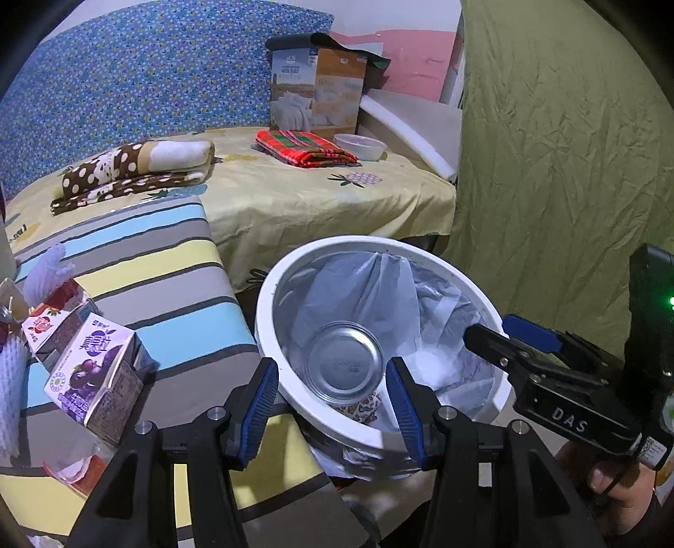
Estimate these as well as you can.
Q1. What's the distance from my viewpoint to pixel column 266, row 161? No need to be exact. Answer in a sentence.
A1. It's about 734 mm away.

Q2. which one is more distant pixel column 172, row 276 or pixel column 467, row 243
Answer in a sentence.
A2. My answer is pixel column 467, row 243.

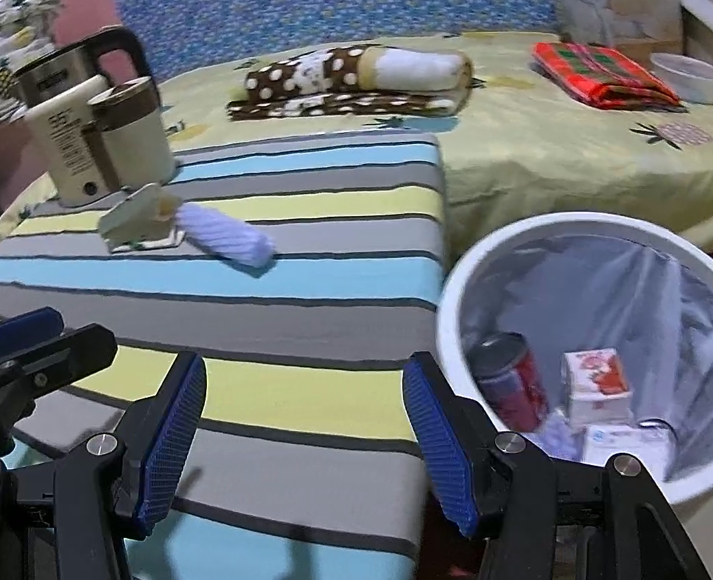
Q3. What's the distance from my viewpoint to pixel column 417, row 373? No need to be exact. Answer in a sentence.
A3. It's about 113 mm away.

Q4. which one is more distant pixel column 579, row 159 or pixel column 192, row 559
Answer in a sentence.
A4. My answer is pixel column 579, row 159.

